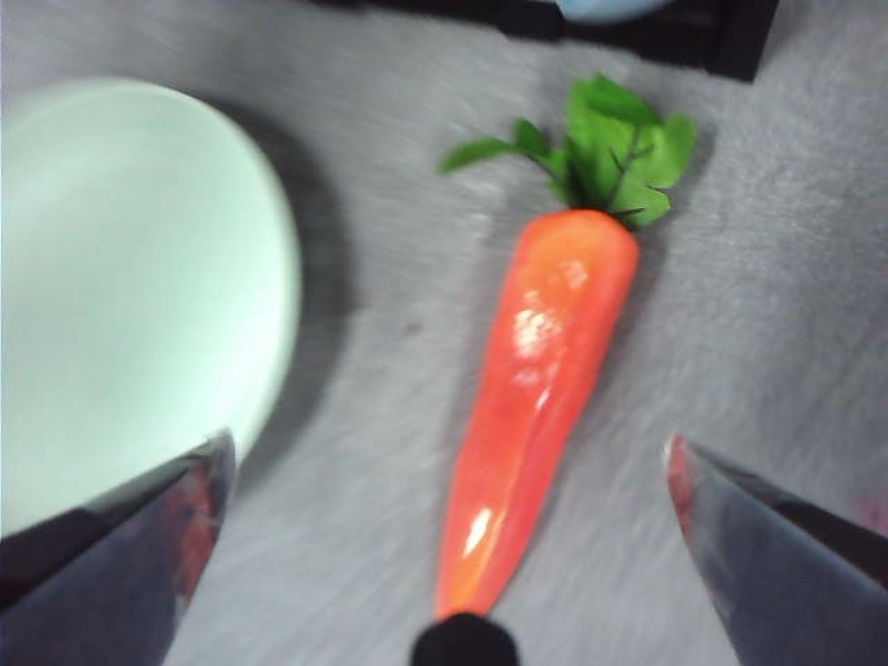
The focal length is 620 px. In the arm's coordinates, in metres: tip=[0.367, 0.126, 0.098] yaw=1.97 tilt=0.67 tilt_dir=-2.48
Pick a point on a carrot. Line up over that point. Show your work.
Carrot: pixel (572, 271)
Where the gripper would land: (491, 467)
Error right in the image ~ 0.027 m
Error up in the image ~ 0.058 m
Image right, in the arm's axes = (cos(yaw), sin(yaw)) = (cos(1.97), sin(1.97)) = (-0.389, 0.921)
Image up, in the arm's axes = (-sin(yaw), cos(yaw)) = (-0.921, -0.389)
Move = error right * image right + error up * image up = 0.027 * (-0.389, 0.921) + 0.058 * (-0.921, -0.389) = (-0.064, 0.002) m
Goal = tip + move = (0.367, 0.126) + (-0.064, 0.002) = (0.303, 0.128) m
Distance to move = sqrt((-0.064)**2 + 0.002**2) = 0.064 m
Lined up before moving (within 0.02 m)? 0.064 >= 0.02, so no
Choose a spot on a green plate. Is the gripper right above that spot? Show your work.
Green plate: pixel (153, 250)
Where the gripper would land: (491, 467)
Error right in the image ~ -0.144 m
Error up in the image ~ 0.091 m
Image right, in the arm's axes = (cos(yaw), sin(yaw)) = (cos(1.97), sin(1.97)) = (-0.389, 0.921)
Image up, in the arm's axes = (-sin(yaw), cos(yaw)) = (-0.921, -0.389)
Move = error right * image right + error up * image up = -0.144 * (-0.389, 0.921) + 0.091 * (-0.921, -0.389) = (-0.028, -0.168) m
Goal = tip + move = (0.367, 0.126) + (-0.028, -0.168) = (0.339, -0.042) m
Distance to move = sqrt((-0.028)**2 + (-0.168)**2) = 0.170 m
Lined up (within 0.02 m)? 0.170 >= 0.02, so no
